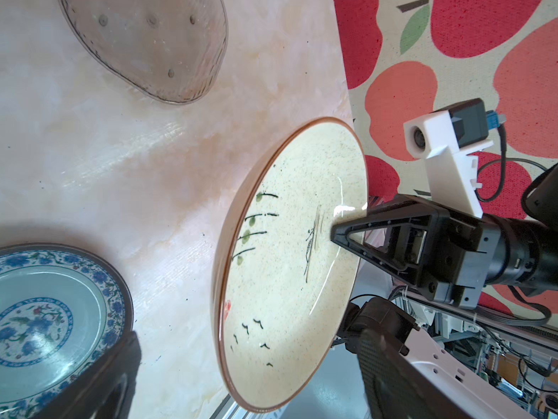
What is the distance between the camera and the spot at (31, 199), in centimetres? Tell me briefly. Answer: In this image, the depth of the spot at (31, 199) is roughly 17.1 centimetres.
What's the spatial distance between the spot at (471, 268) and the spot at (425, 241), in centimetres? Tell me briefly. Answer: The distance of the spot at (471, 268) from the spot at (425, 241) is about 3.2 centimetres.
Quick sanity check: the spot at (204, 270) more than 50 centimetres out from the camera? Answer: no
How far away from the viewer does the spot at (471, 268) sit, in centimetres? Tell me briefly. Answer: The spot at (471, 268) is at a depth of 19.5 centimetres.
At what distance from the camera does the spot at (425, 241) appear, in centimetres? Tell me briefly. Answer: In this image, the depth of the spot at (425, 241) is roughly 21.4 centimetres.
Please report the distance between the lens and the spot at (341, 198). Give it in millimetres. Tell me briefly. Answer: The z-distance from the camera to the spot at (341, 198) is 216 millimetres.
